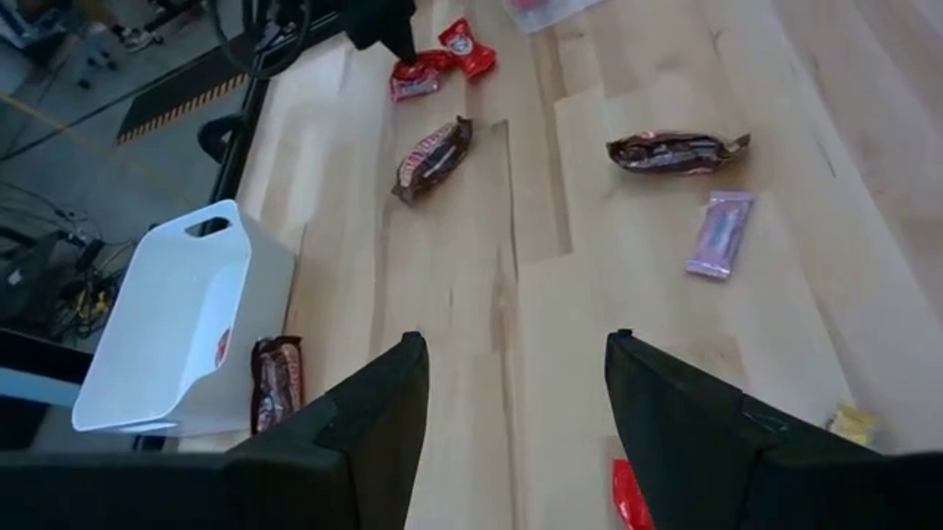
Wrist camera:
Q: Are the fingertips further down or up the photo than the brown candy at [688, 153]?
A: down
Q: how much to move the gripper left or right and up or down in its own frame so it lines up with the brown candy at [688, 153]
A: right: 13.1 cm, up: 2.0 cm
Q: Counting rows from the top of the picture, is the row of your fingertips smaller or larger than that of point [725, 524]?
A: smaller
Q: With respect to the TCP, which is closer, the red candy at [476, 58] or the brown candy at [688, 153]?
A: the brown candy
